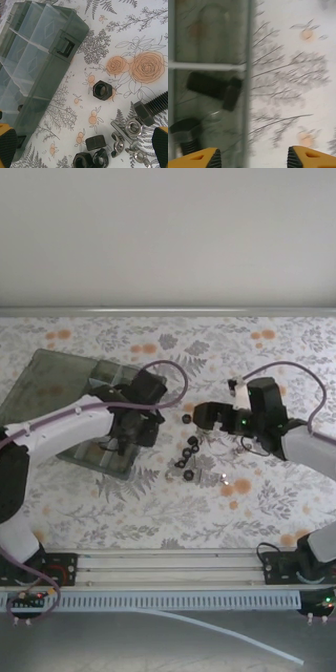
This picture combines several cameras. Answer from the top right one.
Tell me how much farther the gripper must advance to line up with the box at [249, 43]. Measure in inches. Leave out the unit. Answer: 1.7
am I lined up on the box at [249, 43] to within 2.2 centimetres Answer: No
